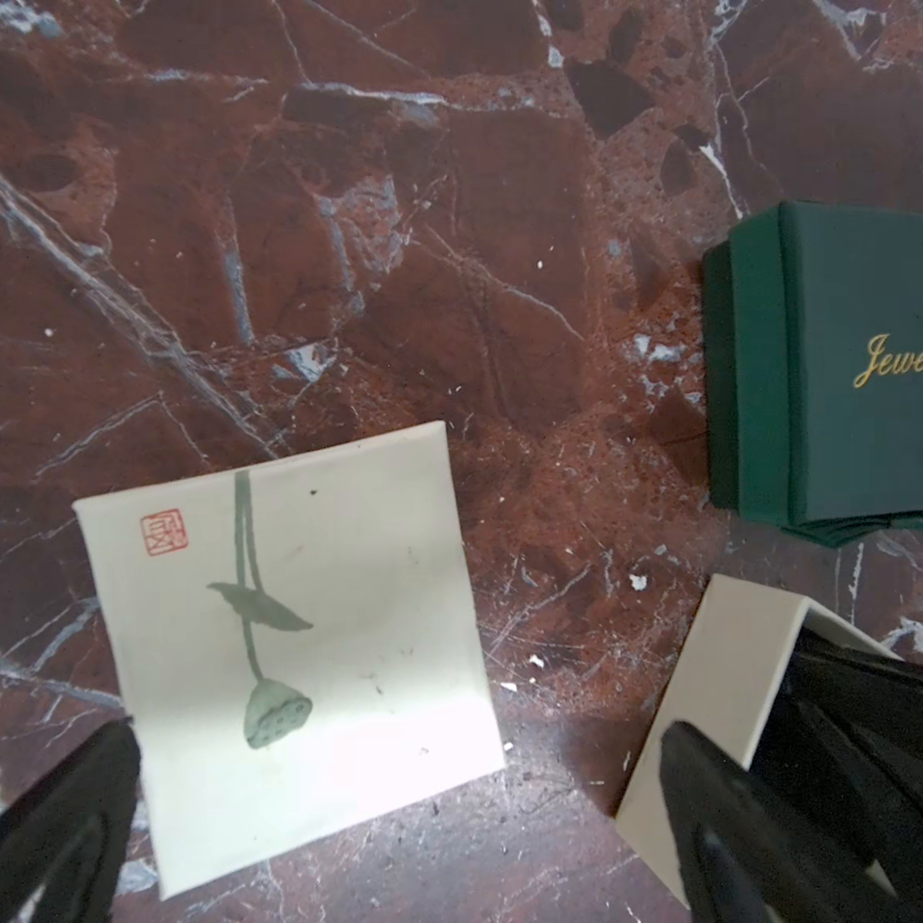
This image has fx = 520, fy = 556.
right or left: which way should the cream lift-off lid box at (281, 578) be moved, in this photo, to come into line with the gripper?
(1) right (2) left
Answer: 1
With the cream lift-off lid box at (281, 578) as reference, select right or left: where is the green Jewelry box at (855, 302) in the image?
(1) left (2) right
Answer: 2
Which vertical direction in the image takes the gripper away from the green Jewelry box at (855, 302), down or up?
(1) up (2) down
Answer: 2
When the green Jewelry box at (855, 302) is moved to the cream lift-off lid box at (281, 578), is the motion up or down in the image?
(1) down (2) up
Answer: 1
